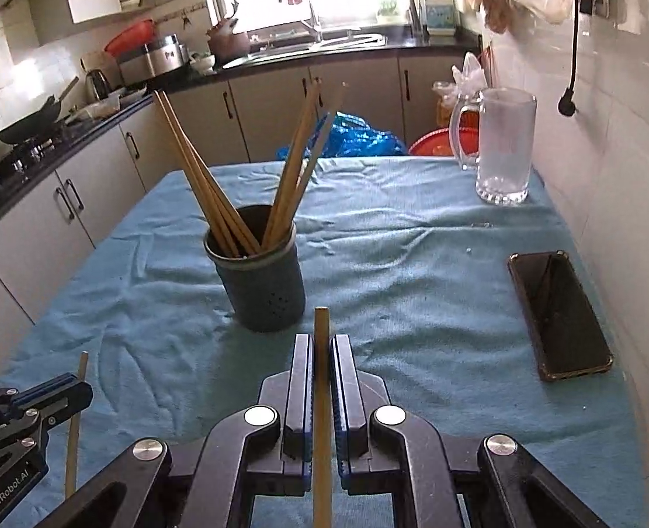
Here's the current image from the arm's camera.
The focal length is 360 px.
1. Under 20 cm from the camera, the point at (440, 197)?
No.
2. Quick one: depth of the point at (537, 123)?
Approx. 0.723 m.
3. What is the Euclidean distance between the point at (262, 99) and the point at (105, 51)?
Approx. 1.139 m.
